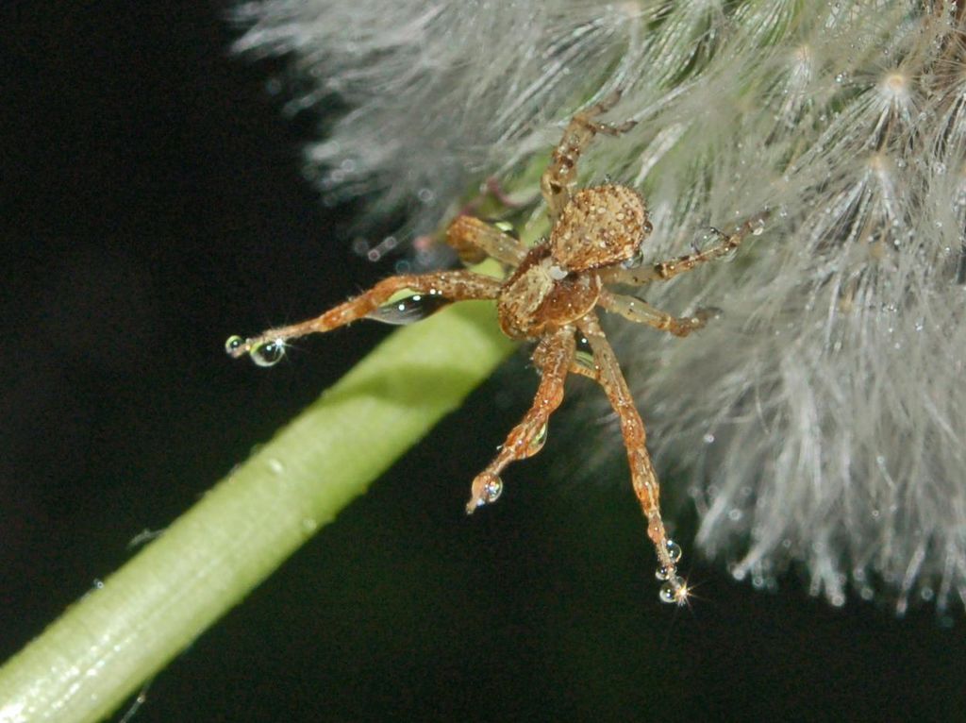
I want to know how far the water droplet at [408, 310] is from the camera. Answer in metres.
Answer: Close to 0.061 m.
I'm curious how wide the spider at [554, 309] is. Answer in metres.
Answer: Around 0.012 m across.
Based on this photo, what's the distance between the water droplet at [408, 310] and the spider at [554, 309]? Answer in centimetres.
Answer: Roughly 0.4 cm in a straight line.
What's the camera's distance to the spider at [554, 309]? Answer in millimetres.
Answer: I'd say 62 mm.
